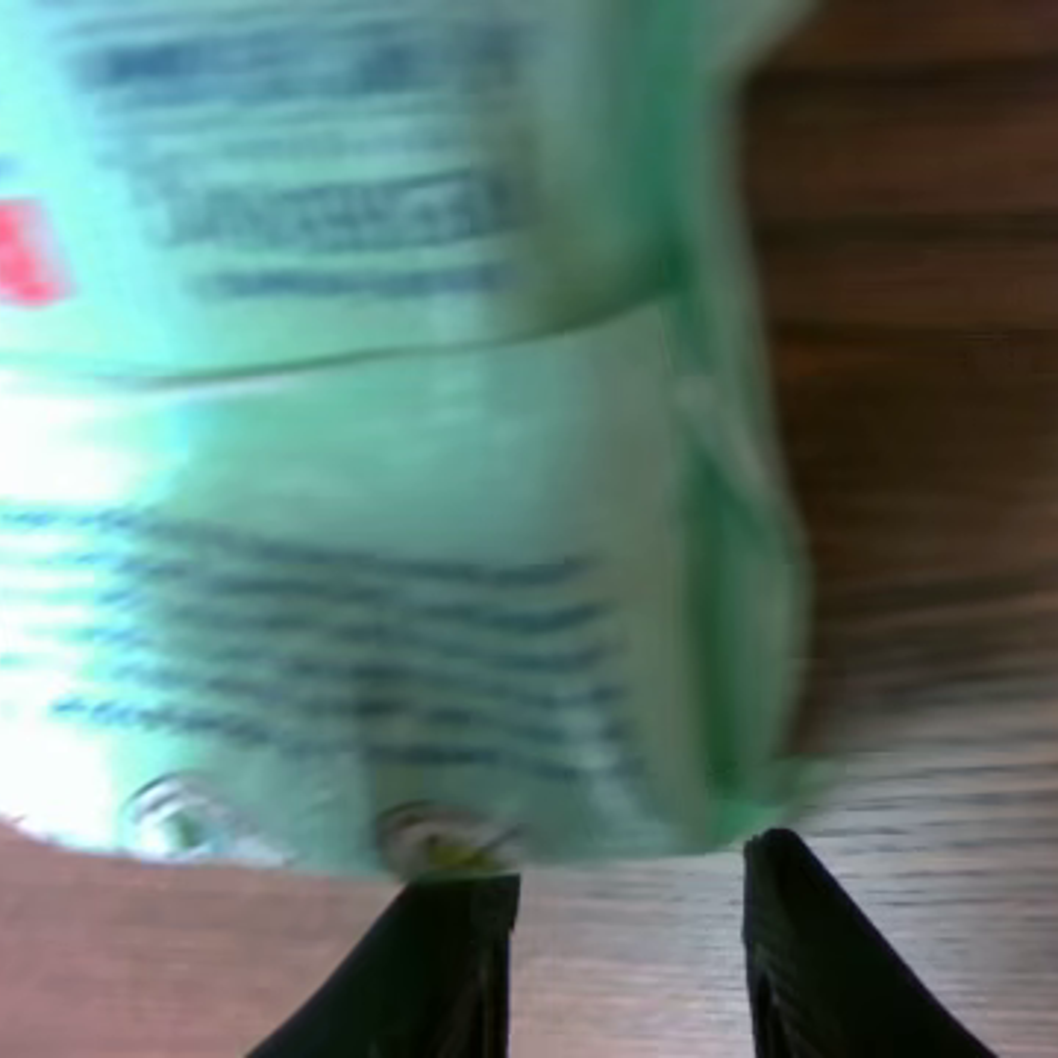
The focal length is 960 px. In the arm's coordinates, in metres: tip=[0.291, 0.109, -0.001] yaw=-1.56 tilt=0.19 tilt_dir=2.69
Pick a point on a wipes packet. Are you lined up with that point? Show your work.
Wipes packet: pixel (263, 556)
Spot straight below the gripper: (654, 816)
Error right in the image: about -0.021 m
Error up in the image: about 0.048 m
Image right, in the arm's axes = (cos(yaw), sin(yaw)) = (cos(-1.56), sin(-1.56)) = (0.011, -1.000)
Image up, in the arm's axes = (-sin(yaw), cos(yaw)) = (1.000, 0.011)
Move = error right * image right + error up * image up = -0.021 * (0.011, -1.000) + 0.048 * (1.000, 0.011) = (0.048, 0.022) m
Target = tip + move = (0.291, 0.109) + (0.048, 0.022) = (0.339, 0.131) m
Distance to move = sqrt(0.048^2 + 0.022^2) = 0.053 m
Lined up (within 0.02 m)? 0.053 >= 0.02, so no
